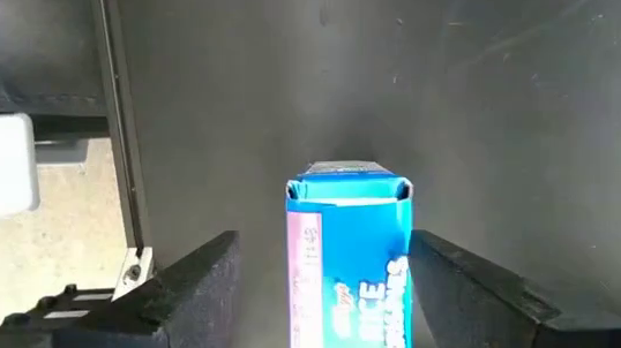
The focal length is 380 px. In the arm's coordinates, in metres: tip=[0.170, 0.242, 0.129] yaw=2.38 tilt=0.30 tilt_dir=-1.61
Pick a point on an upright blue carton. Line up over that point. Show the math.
Upright blue carton: at (349, 281)
Going straight down, the gripper lands at: (336, 247)
Gap right in the picture ≈ 0.004 m
Gap up in the picture ≈ -0.010 m
Picture right, in the arm's axes = (cos(yaw), sin(yaw)) = (cos(2.38), sin(2.38)) = (-0.724, 0.690)
Picture up, in the arm's axes = (-sin(yaw), cos(yaw)) = (-0.690, -0.724)
Move = gap right · picture right + gap up · picture up = 0.004 · (-0.724, 0.690) + (-0.010) · (-0.690, -0.724) = (0.004, 0.010) m
Target = tip + move = (0.170, 0.242) + (0.004, 0.010) = (0.174, 0.252) m
Length of the move = √(0.004² + 0.010²) = 0.011 m
Lined up before moving (within 0.02 m)? 0.011 < 0.02, so yes
